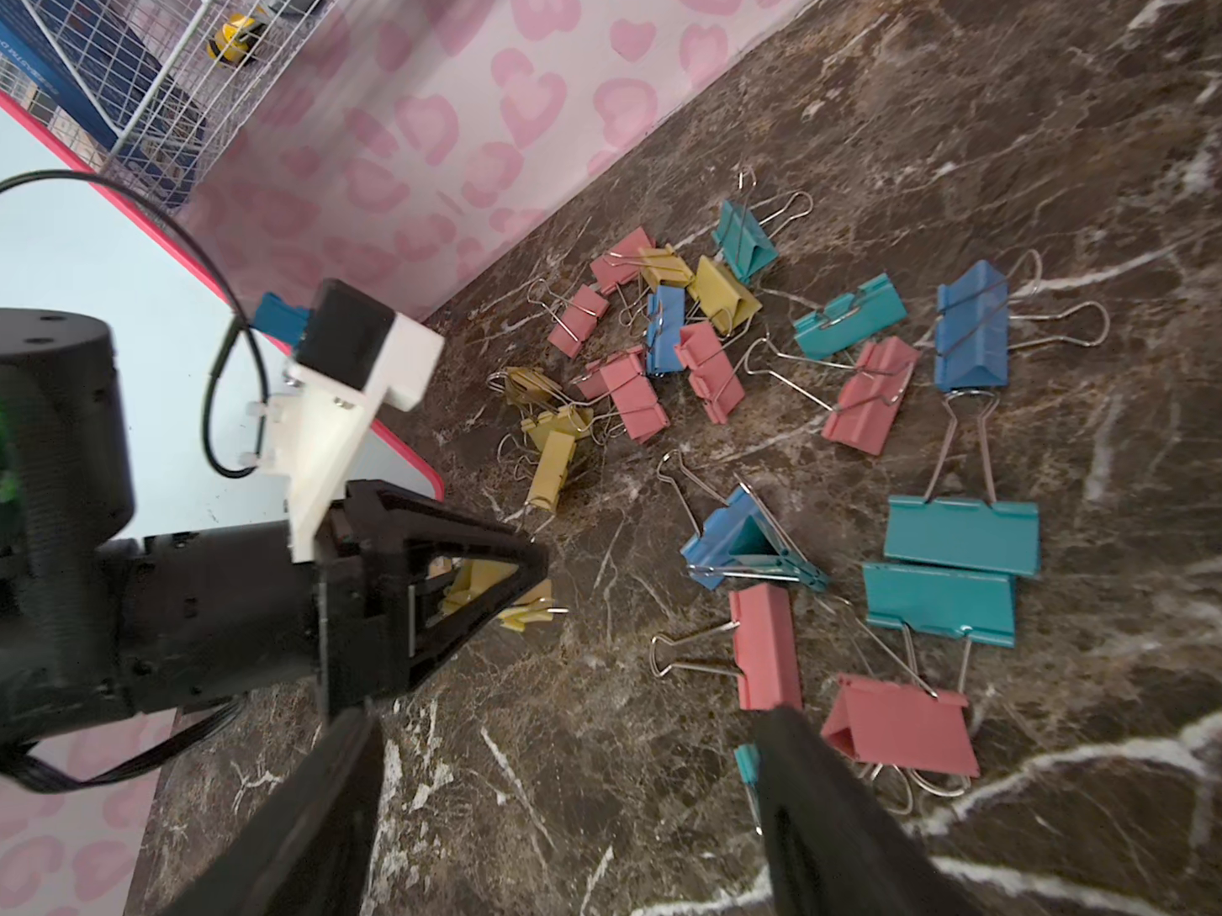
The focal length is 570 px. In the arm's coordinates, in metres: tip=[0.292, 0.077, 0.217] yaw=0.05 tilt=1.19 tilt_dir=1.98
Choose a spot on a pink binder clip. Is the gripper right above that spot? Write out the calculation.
Pink binder clip: pixel (713, 381)
Spot straight below the gripper: (904, 796)
Offset right in the image ≈ -0.034 m
Offset up in the image ≈ 0.188 m
Image right, in the arm's axes = (cos(yaw), sin(yaw)) = (cos(0.05), sin(0.05)) = (0.999, 0.050)
Image up, in the arm's axes = (-sin(yaw), cos(yaw)) = (-0.050, 0.999)
Move = offset right * image right + offset up * image up = -0.034 * (0.999, 0.050) + 0.188 * (-0.050, 0.999) = (-0.043, 0.186) m
Goal = tip + move = (0.292, 0.077) + (-0.043, 0.186) = (0.249, 0.263) m
Length of the move = sqrt((-0.043)^2 + 0.186^2) = 0.191 m
Lined up (within 0.02 m)? 0.191 >= 0.02, so no
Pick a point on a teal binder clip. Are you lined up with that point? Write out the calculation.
Teal binder clip: pixel (977, 535)
Spot straight below the gripper: (904, 796)
Offset right in the image ≈ 0.057 m
Offset up in the image ≈ 0.081 m
Image right, in the arm's axes = (cos(yaw), sin(yaw)) = (cos(0.05), sin(0.05)) = (0.999, 0.050)
Image up, in the arm's axes = (-sin(yaw), cos(yaw)) = (-0.050, 0.999)
Move = offset right * image right + offset up * image up = 0.057 * (0.999, 0.050) + 0.081 * (-0.050, 0.999) = (0.053, 0.084) m
Goal = tip + move = (0.292, 0.077) + (0.053, 0.084) = (0.345, 0.161) m
Length of the move = sqrt(0.053^2 + 0.084^2) = 0.099 m
Lined up (within 0.02 m)? 0.099 >= 0.02, so no
